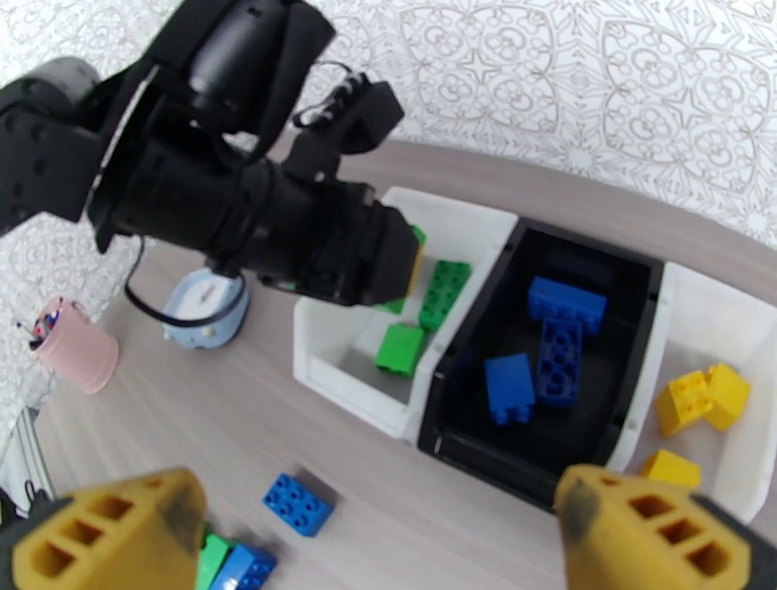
To line up with the yellow studded plastic brick seen at 684,402, the gripper must shift right.
Counting only the direction the gripper points, the yellow studded plastic brick seen at 684,402 is ahead of the jaw tips by 9.5 centimeters.
The forward distance from the fingertips along the gripper's axis to the blue brick seen at 303,510 is 10.8 centimeters.
The sideways and vertical offset from the gripper's axis to the blue brick seen at 303,510 is 6.4 centimeters left and 18.0 centimeters down.
Ignoring sideways offset, the black bin seen at 503,335 is ahead of the fingertips along the gripper's pointing direction by 20.3 centimeters.
Measured against the claw, the black bin seen at 503,335 lies right.
